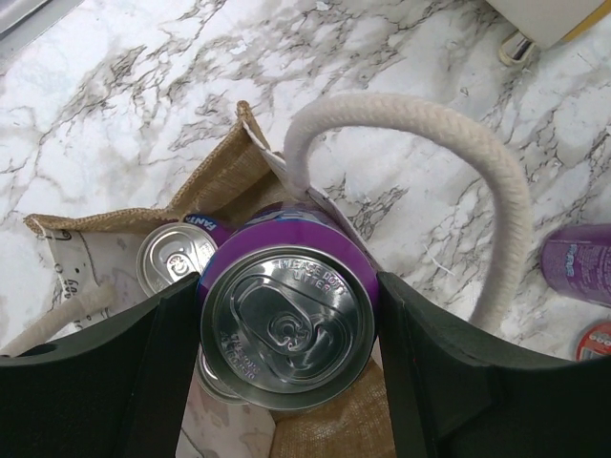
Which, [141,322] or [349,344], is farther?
[349,344]

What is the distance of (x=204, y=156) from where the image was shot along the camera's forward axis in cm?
34.5

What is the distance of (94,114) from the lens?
0.350 metres

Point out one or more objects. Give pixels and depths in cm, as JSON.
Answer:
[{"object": "purple beverage can", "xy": [287, 329], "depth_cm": 11.7}]

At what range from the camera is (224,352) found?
121 millimetres

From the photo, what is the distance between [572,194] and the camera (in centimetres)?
33.2

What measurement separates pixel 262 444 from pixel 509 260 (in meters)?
0.240

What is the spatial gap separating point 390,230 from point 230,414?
0.200 m

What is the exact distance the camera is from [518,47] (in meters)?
0.314

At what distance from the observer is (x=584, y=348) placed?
0.315 metres

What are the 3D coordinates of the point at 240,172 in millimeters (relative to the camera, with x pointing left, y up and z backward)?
(44, 39, -237)

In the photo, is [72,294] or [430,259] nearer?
[72,294]

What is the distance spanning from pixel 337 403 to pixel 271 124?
248 millimetres

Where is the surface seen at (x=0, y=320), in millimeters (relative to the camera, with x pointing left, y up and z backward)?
(294, -82, -353)

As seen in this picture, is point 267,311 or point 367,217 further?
point 367,217

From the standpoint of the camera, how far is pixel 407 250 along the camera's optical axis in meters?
0.338

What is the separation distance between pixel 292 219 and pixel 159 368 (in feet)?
0.198

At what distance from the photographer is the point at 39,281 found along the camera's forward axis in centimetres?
35.2
